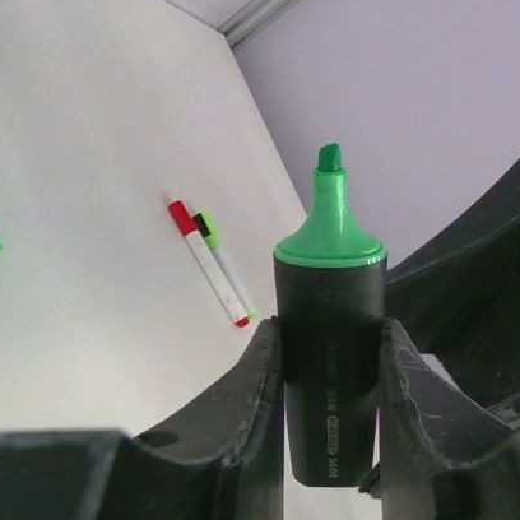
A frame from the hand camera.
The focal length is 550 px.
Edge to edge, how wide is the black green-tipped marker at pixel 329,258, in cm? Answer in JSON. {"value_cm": 2.6}
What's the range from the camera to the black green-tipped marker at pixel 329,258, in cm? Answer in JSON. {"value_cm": 12.6}
